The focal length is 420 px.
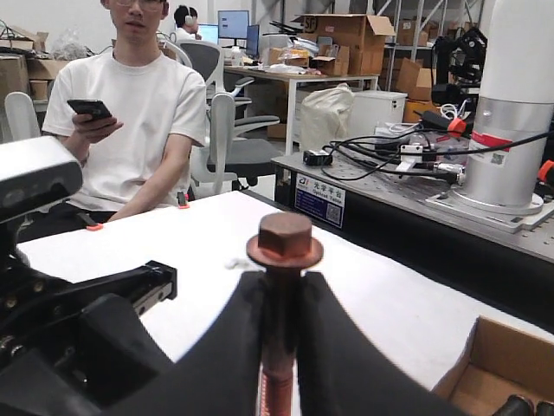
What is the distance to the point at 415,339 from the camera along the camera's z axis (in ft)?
1.380

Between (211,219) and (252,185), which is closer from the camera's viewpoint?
(211,219)

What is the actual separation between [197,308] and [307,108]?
2.899 m

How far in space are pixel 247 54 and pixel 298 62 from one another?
976mm

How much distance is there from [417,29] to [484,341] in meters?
4.871

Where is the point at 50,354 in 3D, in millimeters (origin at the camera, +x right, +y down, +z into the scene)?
(-97, 70, 177)

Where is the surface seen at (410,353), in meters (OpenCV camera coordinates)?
(0.123, 0.156, 0.400)

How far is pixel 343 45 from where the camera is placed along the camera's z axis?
11.425 feet

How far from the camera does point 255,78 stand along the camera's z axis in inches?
139.71

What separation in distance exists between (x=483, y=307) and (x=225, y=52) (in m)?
3.602

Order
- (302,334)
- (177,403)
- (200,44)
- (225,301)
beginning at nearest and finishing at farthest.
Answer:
(177,403), (302,334), (225,301), (200,44)

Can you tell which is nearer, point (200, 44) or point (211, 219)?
point (211, 219)

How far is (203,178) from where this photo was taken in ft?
6.463

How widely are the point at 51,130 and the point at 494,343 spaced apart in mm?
1177

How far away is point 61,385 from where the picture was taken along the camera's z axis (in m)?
0.148

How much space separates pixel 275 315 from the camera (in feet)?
0.338

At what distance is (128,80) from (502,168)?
1.005 m

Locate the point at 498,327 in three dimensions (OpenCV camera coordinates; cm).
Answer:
(18.8, 12.1, 36.7)

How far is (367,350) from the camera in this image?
7.9cm

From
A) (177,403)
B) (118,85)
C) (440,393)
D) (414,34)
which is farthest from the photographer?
(414,34)

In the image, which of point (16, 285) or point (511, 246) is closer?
point (16, 285)

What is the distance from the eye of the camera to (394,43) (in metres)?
4.450

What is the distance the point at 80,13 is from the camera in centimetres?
348.6
